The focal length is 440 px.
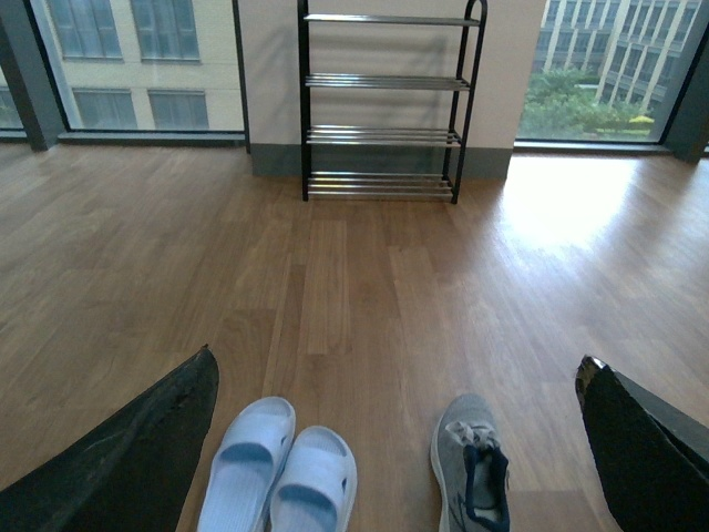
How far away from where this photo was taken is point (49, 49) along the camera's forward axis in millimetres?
1781

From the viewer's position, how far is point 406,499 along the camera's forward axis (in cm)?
59.3

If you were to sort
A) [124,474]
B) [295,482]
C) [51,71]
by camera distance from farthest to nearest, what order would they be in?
[51,71]
[295,482]
[124,474]

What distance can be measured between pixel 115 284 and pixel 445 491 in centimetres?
81.9

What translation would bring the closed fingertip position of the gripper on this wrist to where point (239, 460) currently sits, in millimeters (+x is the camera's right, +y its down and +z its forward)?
(-159, 225, 475)

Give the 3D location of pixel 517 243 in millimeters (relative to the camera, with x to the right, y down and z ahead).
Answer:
(443, -79, 1196)

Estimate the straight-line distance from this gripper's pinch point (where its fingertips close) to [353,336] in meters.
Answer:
0.762

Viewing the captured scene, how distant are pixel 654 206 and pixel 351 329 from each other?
3.897 ft

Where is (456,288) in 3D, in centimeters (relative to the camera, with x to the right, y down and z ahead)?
(23.2, 3.7, 100.4)

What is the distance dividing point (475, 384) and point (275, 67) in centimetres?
115.8

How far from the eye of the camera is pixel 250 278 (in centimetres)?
101.7

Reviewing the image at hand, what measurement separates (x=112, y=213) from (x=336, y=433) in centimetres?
104.0

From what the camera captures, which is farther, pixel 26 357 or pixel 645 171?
pixel 645 171

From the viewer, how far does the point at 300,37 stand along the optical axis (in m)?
1.301

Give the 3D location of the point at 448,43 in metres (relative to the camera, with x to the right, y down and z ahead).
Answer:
(0.291, -0.711, 1.367)

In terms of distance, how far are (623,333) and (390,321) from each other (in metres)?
0.473

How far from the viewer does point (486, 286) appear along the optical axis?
3.336ft

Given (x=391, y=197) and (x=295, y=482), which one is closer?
(x=295, y=482)

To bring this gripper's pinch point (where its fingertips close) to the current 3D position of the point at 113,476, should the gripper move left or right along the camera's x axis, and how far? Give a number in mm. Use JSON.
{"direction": "left", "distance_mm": 44}

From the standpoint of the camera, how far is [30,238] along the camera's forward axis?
1.167 metres

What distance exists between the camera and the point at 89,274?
102.3 cm

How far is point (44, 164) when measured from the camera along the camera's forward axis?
1.658 metres

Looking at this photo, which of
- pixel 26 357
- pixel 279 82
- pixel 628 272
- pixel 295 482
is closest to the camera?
pixel 295 482

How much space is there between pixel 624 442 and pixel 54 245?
1348 mm

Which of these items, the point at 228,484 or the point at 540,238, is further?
the point at 540,238

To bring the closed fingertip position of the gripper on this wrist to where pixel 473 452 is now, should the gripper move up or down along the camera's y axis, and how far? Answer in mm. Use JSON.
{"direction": "down", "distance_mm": 208}

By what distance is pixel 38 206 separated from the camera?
1333 millimetres
